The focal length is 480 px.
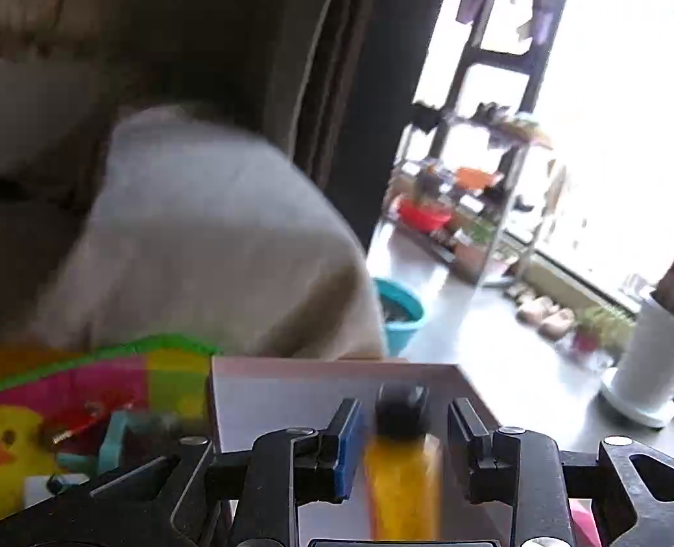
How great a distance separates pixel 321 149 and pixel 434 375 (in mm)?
505

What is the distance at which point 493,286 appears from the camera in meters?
2.320

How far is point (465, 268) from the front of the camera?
2366 mm

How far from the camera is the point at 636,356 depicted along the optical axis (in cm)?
137.9

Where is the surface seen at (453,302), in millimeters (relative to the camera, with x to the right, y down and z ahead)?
(505, 125, 2076)

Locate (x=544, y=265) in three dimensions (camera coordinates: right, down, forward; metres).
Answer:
(1.033, -0.046, 2.272)

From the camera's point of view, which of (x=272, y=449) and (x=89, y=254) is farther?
(x=89, y=254)

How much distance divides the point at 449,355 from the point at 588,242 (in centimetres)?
110.4

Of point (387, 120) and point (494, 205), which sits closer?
point (387, 120)

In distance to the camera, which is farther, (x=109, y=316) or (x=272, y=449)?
(x=109, y=316)

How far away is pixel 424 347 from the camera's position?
5.420 feet

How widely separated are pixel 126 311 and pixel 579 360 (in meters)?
1.878

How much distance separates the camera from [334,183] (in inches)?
38.48

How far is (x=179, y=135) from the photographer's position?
0.599 meters

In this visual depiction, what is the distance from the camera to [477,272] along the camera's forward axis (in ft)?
7.523

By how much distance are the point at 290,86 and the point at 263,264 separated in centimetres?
39.6

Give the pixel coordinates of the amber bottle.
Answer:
(404,477)

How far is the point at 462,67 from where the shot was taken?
301.6 centimetres
